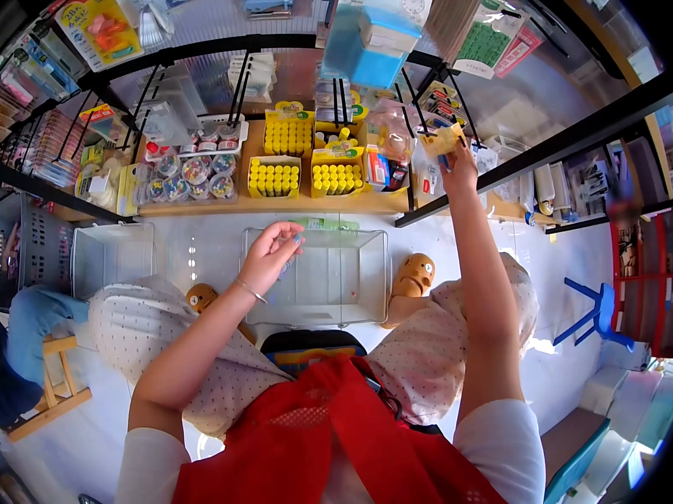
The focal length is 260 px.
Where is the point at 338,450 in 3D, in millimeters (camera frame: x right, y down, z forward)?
(7, 194, 199)

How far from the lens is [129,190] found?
1.849 ft

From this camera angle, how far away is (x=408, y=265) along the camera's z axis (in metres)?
0.78

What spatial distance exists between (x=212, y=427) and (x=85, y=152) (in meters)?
0.91

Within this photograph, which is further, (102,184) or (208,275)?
(208,275)

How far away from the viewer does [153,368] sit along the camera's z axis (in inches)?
10.10

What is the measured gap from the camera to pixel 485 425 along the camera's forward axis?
0.19 m

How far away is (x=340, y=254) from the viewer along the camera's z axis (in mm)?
779

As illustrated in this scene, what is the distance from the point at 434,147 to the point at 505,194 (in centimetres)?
54.6

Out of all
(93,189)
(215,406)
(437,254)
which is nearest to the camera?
(215,406)

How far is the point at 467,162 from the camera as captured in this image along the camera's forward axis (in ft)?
1.26

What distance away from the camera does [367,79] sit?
0.656ft

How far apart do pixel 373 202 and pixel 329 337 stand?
14.99 inches

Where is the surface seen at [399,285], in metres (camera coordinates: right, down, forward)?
(0.186, 0.099, 0.749)

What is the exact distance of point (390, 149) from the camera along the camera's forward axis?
1.450ft

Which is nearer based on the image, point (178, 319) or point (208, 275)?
point (178, 319)

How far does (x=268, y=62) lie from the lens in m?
0.37

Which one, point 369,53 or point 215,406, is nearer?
point 369,53

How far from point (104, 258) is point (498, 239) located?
4.849ft

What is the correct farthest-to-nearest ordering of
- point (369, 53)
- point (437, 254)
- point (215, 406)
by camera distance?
1. point (437, 254)
2. point (215, 406)
3. point (369, 53)

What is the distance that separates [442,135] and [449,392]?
0.45 m

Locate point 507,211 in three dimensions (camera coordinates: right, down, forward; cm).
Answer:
(62.4, -14.4, 78.5)

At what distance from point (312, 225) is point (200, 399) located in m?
0.53
